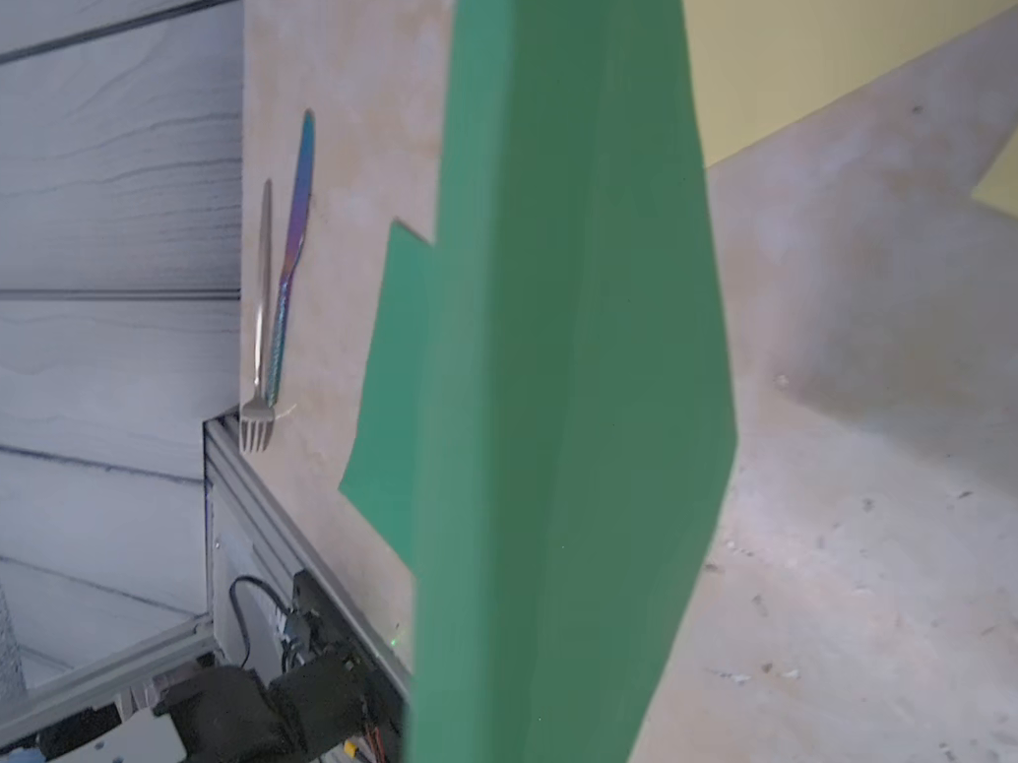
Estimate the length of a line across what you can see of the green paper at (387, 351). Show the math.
True span ≈ 19.7 cm
Edge pixels: (376, 529), (395, 224)
Span in pixels = √((395 - 376)² + (529 - 224)²) = 306 px
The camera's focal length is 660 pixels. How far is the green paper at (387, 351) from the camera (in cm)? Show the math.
Depth = focal length × true span / span in pixels = 660 × 19.7 / 306 = 42.5 cm
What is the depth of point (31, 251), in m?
0.507
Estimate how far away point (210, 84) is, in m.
0.519
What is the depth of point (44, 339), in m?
0.545
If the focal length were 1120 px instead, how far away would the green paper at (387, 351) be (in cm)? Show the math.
Depth = focal length × true span / span in pixels = 1120 × 19.7 / 306 = 72.1 cm
